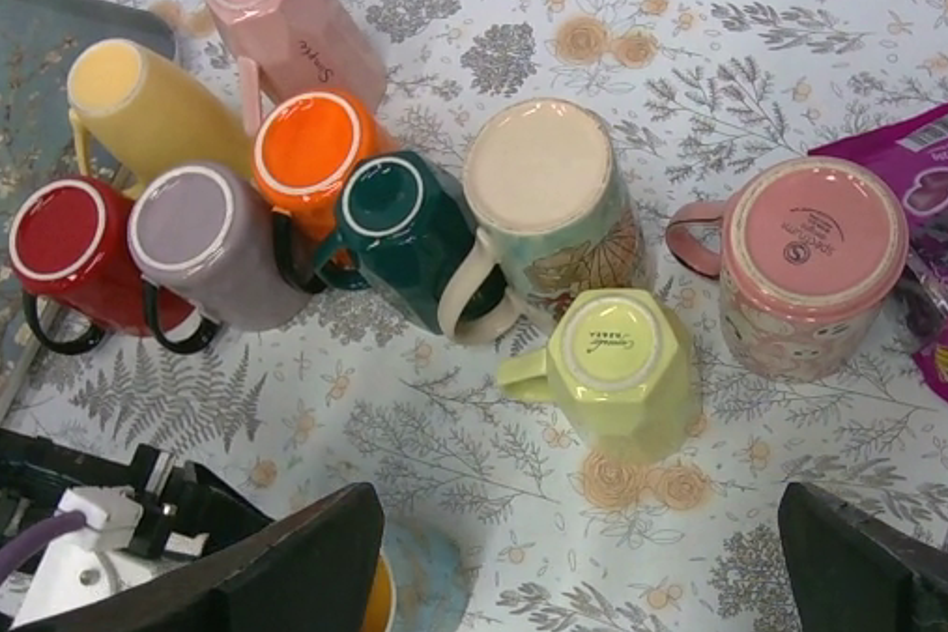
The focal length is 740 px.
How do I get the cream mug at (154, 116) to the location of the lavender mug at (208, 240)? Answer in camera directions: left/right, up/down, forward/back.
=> right by 5.0 centimeters, down by 8.6 centimeters, back by 2.7 centimeters
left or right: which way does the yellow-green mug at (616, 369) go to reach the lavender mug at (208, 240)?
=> left
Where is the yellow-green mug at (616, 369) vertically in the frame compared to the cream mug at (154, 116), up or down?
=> down
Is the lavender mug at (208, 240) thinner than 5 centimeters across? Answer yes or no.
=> no
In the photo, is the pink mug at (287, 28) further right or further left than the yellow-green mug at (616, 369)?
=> left
